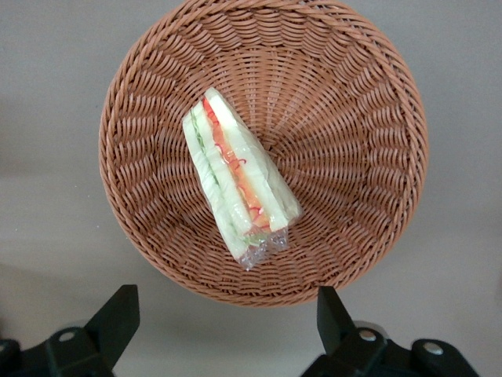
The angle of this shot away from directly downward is 18°.
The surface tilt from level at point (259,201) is 42°.
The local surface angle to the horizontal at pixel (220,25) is 61°.
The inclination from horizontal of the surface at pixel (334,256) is 59°.
